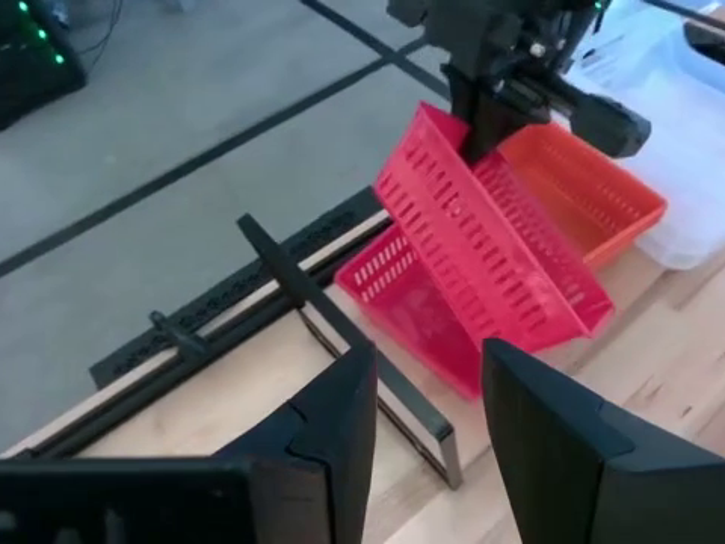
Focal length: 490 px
1. which one closer to camera, the spot at <549, 374> or the spot at <698, 163>?
the spot at <549, 374>
2. Tell me how far into the scene the spot at <635, 278> sits, measured from the camera. (in centimetres)
43.4 cm
3. Could you estimate how far the spot at <431, 156> is from the camera, in centimetres?
27.2 cm
4. For this image, determine the depth of the spot at <325, 106>. (in centimetres)
207.4 cm
5. In this picture, how far from the camera is the spot at <450, 236>, in centimetres?
27.5 cm
6. Say how far the spot at <698, 163> is from the spot at <450, 236>. (in centimetres)
23.2 cm
